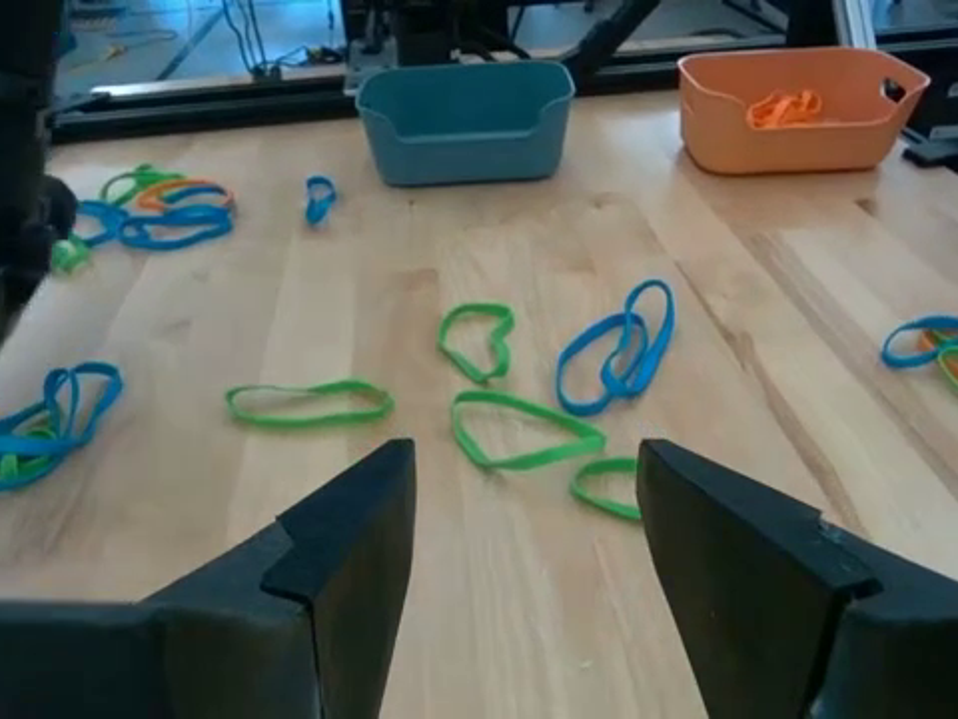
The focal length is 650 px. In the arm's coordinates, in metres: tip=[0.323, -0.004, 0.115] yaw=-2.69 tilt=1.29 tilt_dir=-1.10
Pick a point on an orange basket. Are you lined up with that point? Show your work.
Orange basket: pixel (847, 140)
Spot straight below the gripper: below the image
Error right in the image ≈ 0.242 m
Error up in the image ≈ 0.371 m
Image right, in the arm's axes = (cos(yaw), sin(yaw)) = (cos(-2.69), sin(-2.69)) = (-0.900, -0.436)
Image up, in the arm's axes = (-sin(yaw), cos(yaw)) = (0.436, -0.900)
Move = error right × image right + error up × image up = 0.242 × (-0.900, -0.436) + 0.371 × (0.436, -0.900) = (-0.056, -0.439) m
Target = tip + move = (0.323, -0.004) + (-0.056, -0.439) = (0.267, -0.443) m
Length of the move = √((-0.056)² + (-0.439)²) = 0.443 m
Lined up (within 0.02 m)? 0.443 ≥ 0.02, so no
